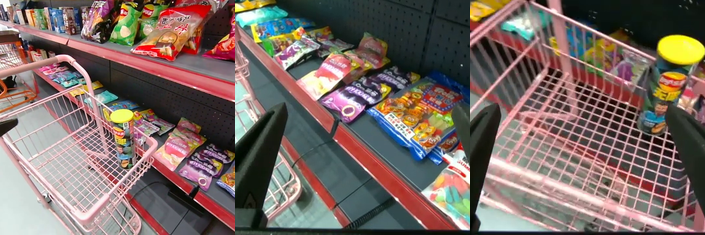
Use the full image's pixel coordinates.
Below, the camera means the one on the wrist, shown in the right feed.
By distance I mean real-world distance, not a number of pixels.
Query: So how far is the spot at (685, 23) from the spot at (473, 10)?
Result: Best guess: 82.0 cm.
Query: Give me the depth of the can seen at (666, 85).
Result: Roughly 37.9 cm.
Query: Estimate depth: the spot at (473, 10).
Result: It's 84.1 cm away.
Query: How far off is the spot at (500, 224) from whoever took this picture?
Result: About 86.0 cm from the camera.
Query: Calculate the distance from the can seen at (666, 85) to the spot at (500, 224).
Result: Approximately 86.6 cm.
Query: Does the spot at (618, 16) appear deeper in the image than the spot at (598, 79)? Yes or no?
Result: yes
Query: What is the distance between the camera and the spot at (685, 23)?
Result: The depth is 76.1 cm.
Query: Range to the spot at (598, 83)?
Result: Depth: 72.6 cm.
